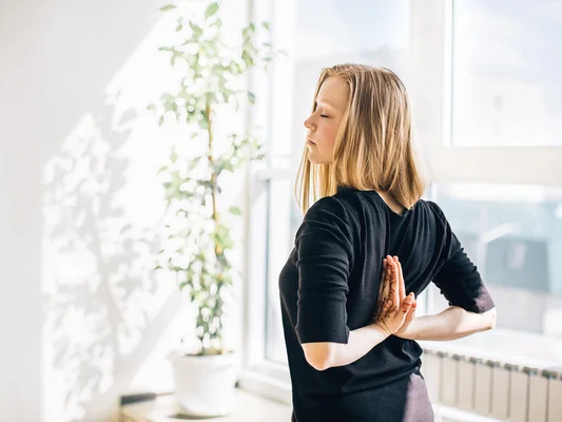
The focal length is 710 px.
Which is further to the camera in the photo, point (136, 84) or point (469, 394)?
point (136, 84)

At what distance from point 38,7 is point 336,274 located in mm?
1781

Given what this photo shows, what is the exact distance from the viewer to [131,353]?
280cm

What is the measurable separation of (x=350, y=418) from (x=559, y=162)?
1076 millimetres

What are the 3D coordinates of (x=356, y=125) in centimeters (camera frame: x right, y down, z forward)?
(15, -17, 141)

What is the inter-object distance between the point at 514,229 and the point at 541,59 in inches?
20.4

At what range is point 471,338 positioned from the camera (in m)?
2.33

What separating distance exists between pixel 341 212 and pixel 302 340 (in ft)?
0.79

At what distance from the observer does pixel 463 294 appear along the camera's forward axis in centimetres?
160

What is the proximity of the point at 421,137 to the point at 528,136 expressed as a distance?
374 mm

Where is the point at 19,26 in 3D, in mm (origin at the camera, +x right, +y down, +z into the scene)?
(-914, -643, 2453)

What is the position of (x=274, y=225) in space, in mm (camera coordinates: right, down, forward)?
(-29, 64, 3178)

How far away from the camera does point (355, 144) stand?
4.61ft

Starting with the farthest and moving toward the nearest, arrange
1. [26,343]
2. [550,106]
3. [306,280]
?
[26,343] > [550,106] > [306,280]

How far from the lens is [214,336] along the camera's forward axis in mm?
2678

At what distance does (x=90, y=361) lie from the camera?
2.68 metres

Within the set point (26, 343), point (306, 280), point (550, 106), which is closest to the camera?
point (306, 280)

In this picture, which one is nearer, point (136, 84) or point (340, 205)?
point (340, 205)

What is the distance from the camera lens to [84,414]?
2.69 m

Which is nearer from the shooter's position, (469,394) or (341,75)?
(341,75)

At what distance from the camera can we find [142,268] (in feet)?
9.22

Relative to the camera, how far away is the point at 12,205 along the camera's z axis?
8.07 feet

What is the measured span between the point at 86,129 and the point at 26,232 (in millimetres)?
443
